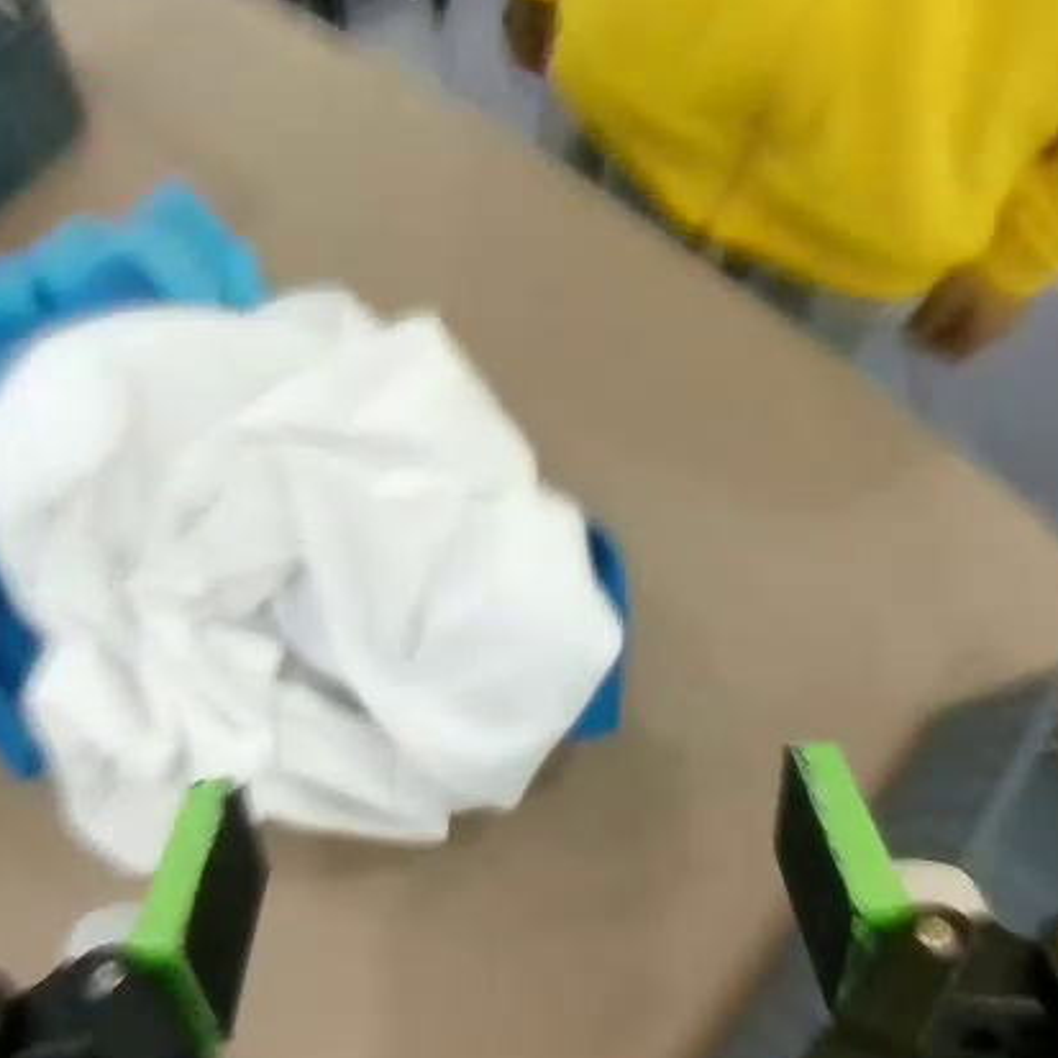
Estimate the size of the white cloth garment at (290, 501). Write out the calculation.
Physical size ≈ 21.2 cm
Edges: (270, 306), (326, 831)
Size in the image = √((326 − 270)² + (831 − 306)²) = 528 px
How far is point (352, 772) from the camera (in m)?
0.35
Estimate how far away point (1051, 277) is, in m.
0.57
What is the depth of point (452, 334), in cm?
45.9
